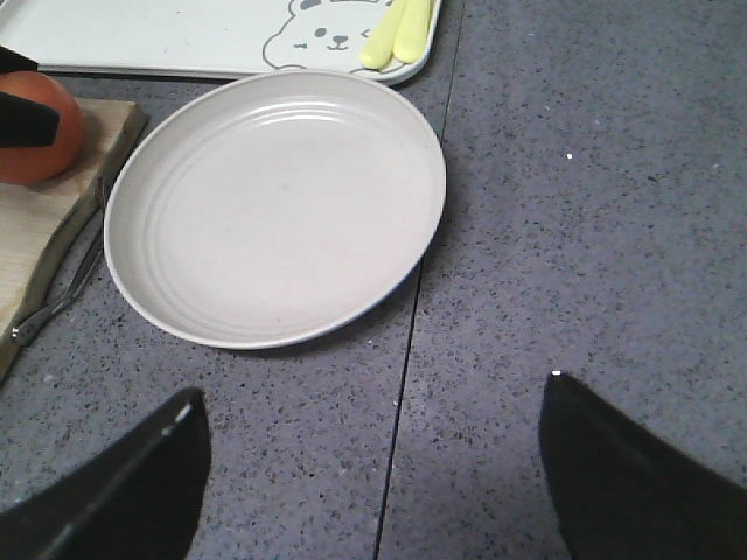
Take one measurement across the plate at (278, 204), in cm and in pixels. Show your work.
Actual size ≈ 19.0 cm
Opposite edges: (118, 287), (432, 130)
Size in the image = √((432 - 118)² + (287 - 130)²) = 351 px
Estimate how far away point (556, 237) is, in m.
0.31
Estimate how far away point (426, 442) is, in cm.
26.0
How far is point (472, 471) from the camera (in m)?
0.25
